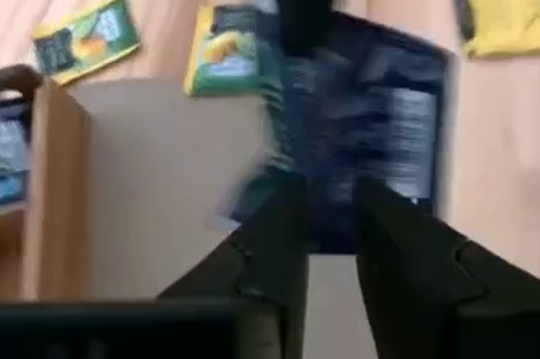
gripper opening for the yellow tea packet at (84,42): 8 cm
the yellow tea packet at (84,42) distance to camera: 38 cm
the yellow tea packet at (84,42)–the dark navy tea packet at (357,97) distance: 31 cm
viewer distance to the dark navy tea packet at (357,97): 13 cm
